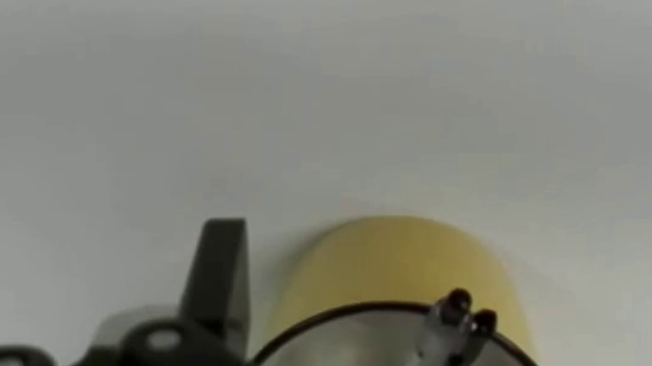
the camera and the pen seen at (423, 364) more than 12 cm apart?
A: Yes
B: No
A
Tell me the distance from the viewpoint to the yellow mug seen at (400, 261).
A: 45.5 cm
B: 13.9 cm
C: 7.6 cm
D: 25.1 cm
D
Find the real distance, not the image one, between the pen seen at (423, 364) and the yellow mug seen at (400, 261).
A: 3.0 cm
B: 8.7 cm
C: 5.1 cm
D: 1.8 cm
A
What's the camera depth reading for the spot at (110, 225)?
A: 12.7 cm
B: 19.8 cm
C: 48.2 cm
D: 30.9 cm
D
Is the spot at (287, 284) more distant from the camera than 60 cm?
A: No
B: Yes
A
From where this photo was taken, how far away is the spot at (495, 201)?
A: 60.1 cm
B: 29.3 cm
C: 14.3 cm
B
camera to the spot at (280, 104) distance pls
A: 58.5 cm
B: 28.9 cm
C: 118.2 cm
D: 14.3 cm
B
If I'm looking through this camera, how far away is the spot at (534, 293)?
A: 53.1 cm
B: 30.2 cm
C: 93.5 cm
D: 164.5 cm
B
